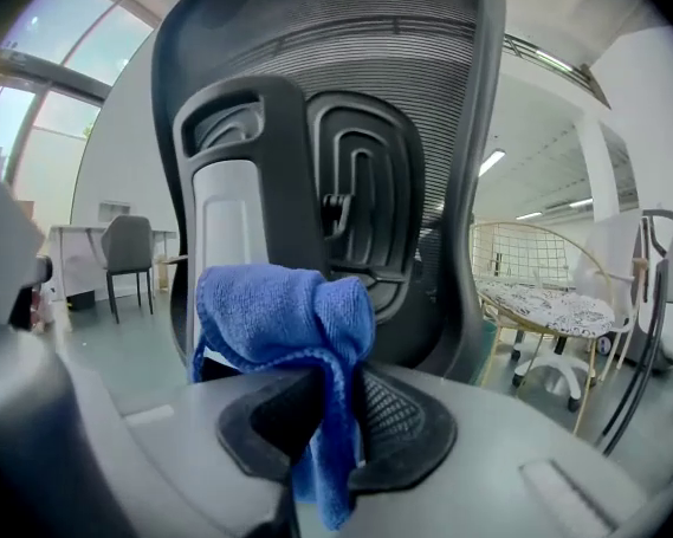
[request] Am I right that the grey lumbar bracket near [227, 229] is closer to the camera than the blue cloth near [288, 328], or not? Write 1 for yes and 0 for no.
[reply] 0
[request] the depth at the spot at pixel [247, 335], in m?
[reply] 0.083 metres
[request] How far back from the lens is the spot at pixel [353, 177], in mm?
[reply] 173 millimetres
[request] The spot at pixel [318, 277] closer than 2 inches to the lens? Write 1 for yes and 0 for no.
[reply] 0
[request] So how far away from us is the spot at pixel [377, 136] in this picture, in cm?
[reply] 15.1 centimetres
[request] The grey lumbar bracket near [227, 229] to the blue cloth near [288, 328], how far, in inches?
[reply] 3.3 inches
